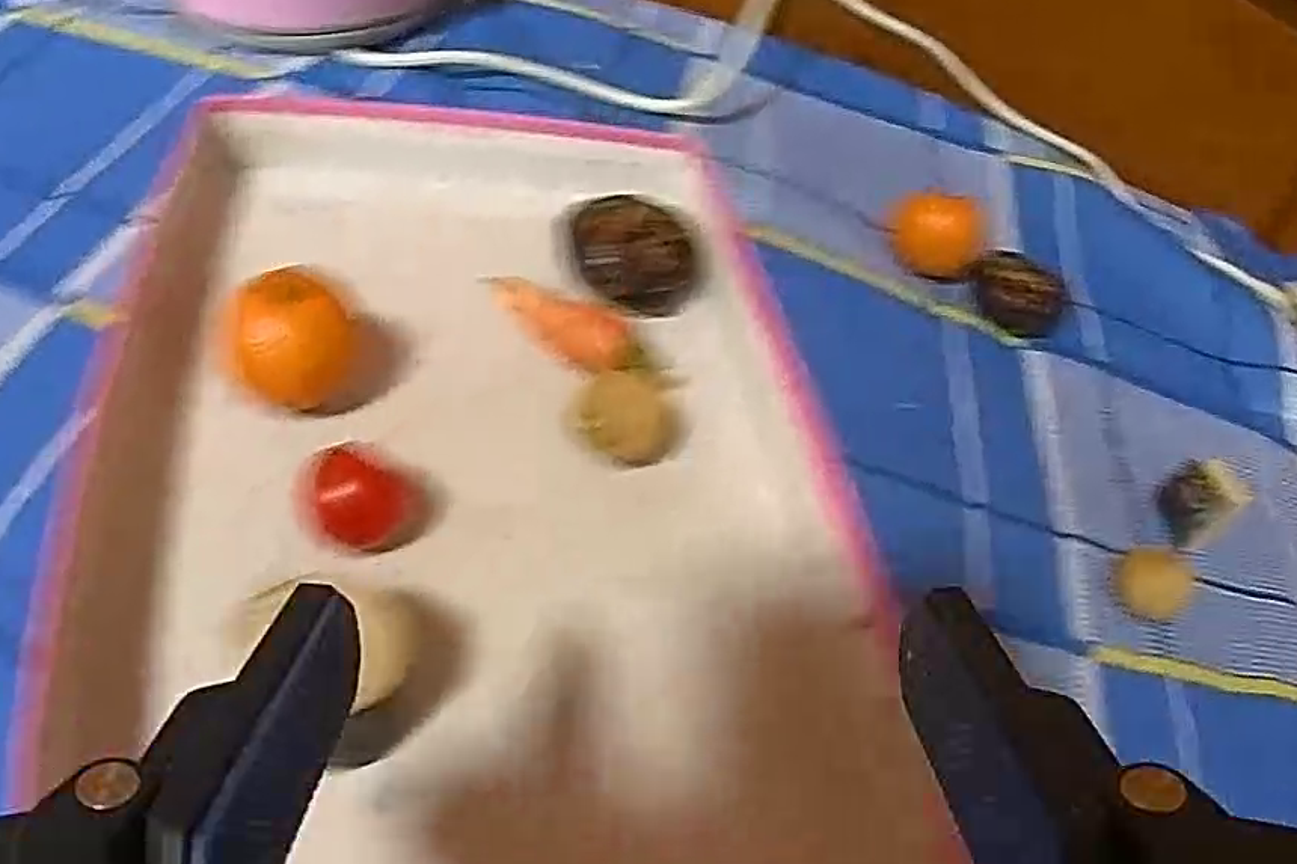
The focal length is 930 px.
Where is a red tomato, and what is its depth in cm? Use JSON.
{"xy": [352, 492], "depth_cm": 21.0}
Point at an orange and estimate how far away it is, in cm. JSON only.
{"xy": [285, 335], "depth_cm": 22.9}
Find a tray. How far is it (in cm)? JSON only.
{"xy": [653, 818], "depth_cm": 18.9}
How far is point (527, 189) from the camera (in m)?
0.35
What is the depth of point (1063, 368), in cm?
37.1
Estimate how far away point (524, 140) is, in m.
0.34
